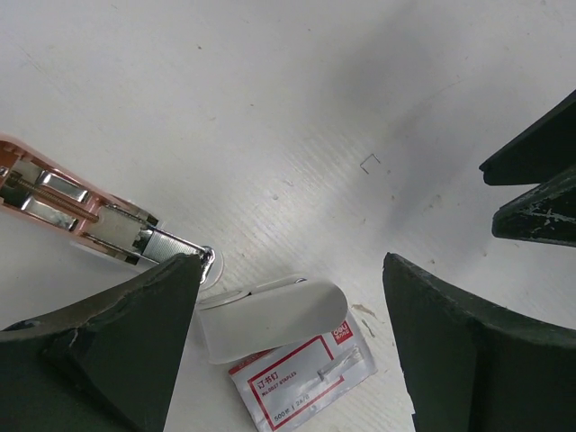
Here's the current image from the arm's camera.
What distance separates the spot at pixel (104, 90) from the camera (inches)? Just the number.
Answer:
6.9
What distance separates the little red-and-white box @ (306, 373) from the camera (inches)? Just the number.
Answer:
6.8
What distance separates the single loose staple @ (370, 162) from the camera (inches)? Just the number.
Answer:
8.5
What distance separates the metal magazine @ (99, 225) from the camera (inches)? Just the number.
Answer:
5.8
